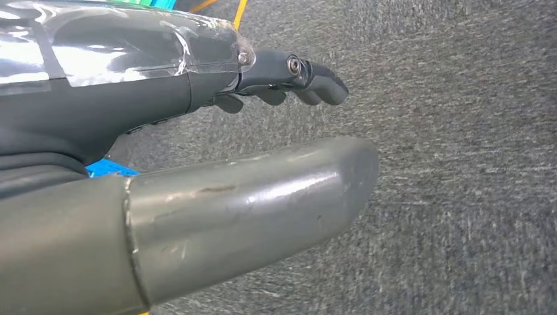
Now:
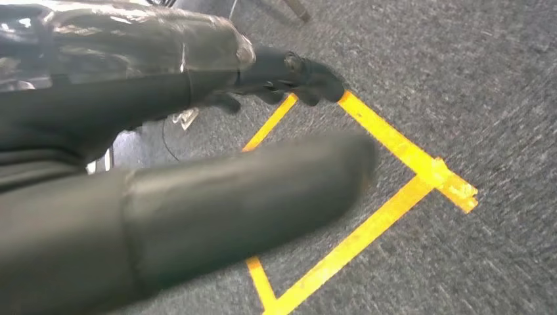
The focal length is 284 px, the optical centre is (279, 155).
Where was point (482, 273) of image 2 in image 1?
out of view
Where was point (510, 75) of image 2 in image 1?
out of view
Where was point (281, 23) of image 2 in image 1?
out of view
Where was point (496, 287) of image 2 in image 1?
out of view
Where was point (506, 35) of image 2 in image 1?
out of view
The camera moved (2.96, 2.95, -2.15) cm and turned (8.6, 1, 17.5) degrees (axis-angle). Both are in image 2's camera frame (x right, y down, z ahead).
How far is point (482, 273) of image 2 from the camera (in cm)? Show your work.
Same point in image 1: out of view, so can't triangulate
Depth ≈ 32.1 cm
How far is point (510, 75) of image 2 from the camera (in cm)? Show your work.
Same point in image 1: out of view, so can't triangulate
Depth ≈ 37.9 cm
